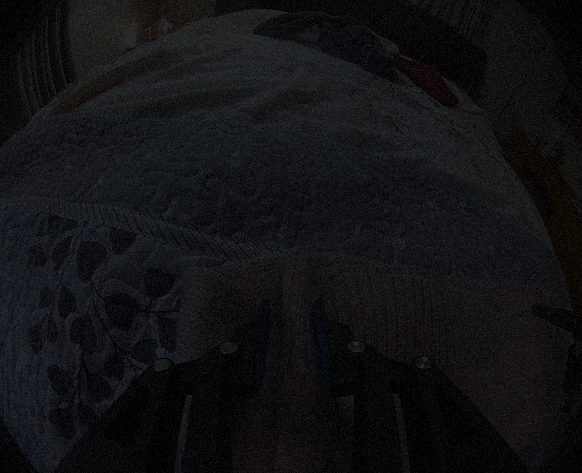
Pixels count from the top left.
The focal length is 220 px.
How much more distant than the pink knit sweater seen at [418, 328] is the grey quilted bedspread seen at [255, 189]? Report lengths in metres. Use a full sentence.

Relative to the pink knit sweater seen at [418, 328], the grey quilted bedspread seen at [255, 189] is further back by 0.040 m.

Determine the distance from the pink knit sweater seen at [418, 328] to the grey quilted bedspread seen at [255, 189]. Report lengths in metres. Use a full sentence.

A straight line from the pink knit sweater seen at [418, 328] to the grey quilted bedspread seen at [255, 189] would be 0.164 m long.

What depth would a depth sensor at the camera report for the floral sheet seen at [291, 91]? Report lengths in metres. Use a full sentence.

The distance from the camera to the floral sheet seen at [291, 91] is 0.276 m.

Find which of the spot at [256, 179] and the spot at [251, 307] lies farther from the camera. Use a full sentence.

Comparing the spot at [256, 179] with the spot at [251, 307], the object at greater depth is the spot at [256, 179].

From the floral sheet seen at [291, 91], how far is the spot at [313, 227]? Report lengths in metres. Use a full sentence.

Between the floral sheet seen at [291, 91] and the spot at [313, 227], the distance is 0.236 m.

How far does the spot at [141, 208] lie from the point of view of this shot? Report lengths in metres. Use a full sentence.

The spot at [141, 208] is at a depth of 0.133 m.

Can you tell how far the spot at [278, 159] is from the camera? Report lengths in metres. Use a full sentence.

The camera is separated from the spot at [278, 159] by 0.193 m.

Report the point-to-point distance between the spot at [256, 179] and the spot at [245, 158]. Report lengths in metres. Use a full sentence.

The distance separating the spot at [256, 179] and the spot at [245, 158] is roughly 0.022 m.

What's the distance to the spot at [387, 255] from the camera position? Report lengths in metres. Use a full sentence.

Seen from the camera, the spot at [387, 255] lies at a depth of 0.203 m.

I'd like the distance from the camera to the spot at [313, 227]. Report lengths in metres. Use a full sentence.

In camera coordinates, the spot at [313, 227] has a depth of 0.188 m.

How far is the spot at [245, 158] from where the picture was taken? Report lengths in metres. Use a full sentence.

The distance between the camera and the spot at [245, 158] comes out to 0.178 m.

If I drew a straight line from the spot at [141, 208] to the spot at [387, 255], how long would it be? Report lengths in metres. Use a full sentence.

The direct distance between the spot at [141, 208] and the spot at [387, 255] works out to 0.217 m.

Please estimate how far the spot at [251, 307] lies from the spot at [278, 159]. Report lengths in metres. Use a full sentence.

The 3D distance between the spot at [251, 307] and the spot at [278, 159] comes to 0.136 m.

